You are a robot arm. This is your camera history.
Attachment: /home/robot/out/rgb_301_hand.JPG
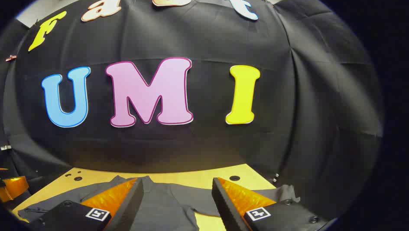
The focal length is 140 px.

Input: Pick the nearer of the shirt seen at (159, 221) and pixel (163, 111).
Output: the shirt seen at (159, 221)
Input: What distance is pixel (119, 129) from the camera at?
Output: around 0.505m
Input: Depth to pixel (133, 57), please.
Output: around 0.457m
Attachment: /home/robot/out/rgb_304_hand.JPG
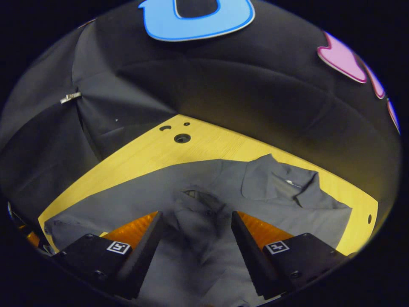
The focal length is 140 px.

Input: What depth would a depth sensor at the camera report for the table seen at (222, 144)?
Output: around 0.418m
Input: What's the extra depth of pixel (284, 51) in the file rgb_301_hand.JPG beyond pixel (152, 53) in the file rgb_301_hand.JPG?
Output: around 0.199m
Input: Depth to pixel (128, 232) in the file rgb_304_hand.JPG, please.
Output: around 0.084m
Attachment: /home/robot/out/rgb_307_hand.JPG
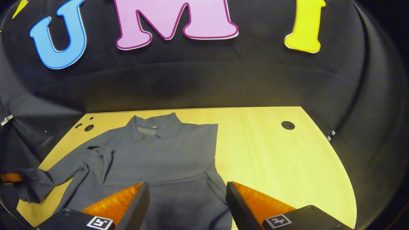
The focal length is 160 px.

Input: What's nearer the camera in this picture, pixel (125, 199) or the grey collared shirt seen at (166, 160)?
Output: pixel (125, 199)
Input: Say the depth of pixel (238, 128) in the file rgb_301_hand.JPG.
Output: around 0.655m
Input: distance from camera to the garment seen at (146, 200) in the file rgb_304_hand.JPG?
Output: around 0.250m
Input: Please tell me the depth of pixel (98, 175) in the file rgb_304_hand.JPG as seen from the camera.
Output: around 0.308m
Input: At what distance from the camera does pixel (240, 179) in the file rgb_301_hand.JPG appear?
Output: around 0.560m
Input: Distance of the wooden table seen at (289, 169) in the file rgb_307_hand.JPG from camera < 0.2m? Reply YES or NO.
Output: NO
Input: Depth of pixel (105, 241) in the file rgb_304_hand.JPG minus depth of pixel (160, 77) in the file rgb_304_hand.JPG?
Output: around -0.329m
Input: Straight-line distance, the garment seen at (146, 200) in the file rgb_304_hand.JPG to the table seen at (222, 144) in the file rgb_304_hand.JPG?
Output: around 0.281m
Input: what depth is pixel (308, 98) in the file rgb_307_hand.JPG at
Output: around 0.579m
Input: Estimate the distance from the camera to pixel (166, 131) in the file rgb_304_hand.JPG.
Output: around 0.479m
